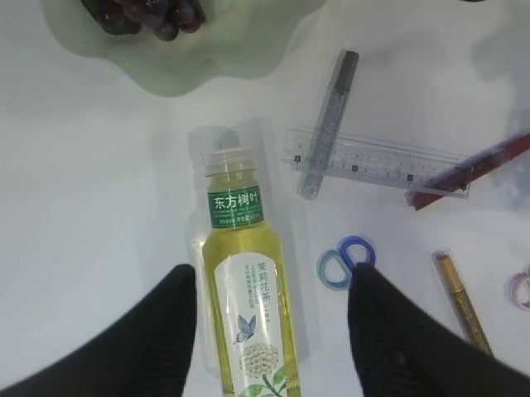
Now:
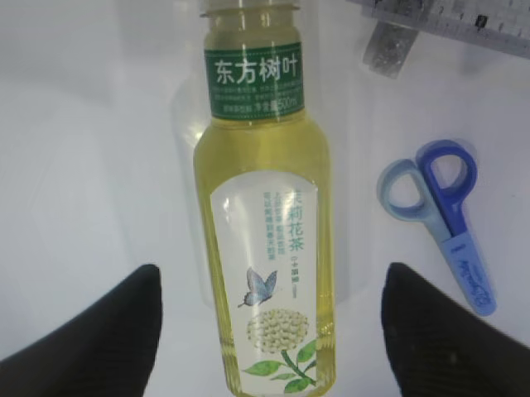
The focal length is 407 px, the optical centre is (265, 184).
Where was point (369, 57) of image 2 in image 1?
[299, 191]
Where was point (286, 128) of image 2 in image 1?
[254, 229]
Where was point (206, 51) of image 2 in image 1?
[209, 193]
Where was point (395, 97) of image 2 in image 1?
[317, 212]
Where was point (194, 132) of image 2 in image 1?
[198, 242]
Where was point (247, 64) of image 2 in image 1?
[231, 197]
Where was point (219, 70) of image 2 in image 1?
[217, 202]
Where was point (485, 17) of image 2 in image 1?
[356, 166]
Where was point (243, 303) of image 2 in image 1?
[236, 341]
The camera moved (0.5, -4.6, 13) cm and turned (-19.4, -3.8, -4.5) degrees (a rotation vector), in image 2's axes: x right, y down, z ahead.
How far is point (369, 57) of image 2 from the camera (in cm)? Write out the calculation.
In image 1: (299, 191)
Lens distortion: small
Corrected for the turn = (299, 191) rotated by (19.4, 3.8, 4.5) degrees = (334, 52)
Shift in x = 334 − 369 = -35 px
Pixels from centre = 334 − 265 = 69 px
Depth = (focal length × move right − pixels from centre × move ahead) / shift = (407 × 0.5 − 69 × 13) / (-35) = (203.5 − 897) / (-35) = -693.5 / (-35) = 19.8 cm
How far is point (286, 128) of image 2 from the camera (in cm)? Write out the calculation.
In image 1: (254, 229)
Lens distortion: small
Corrected for the turn = (254, 229) rotated by (19.4, 3.8, 4.5) degrees = (283, 89)
Shift in y = 89 − 128 = -39 px
Pixels from centre = 89 − 184 = -95 px
Depth = (focal length × move down − pixels from centre × move ahead) / shift = (407 × (-4.6) − (-95) × 13) / (-39) = (-1872.2 − (-1235)) / (-39) = -637.2 / (-39) = 16.3 cm
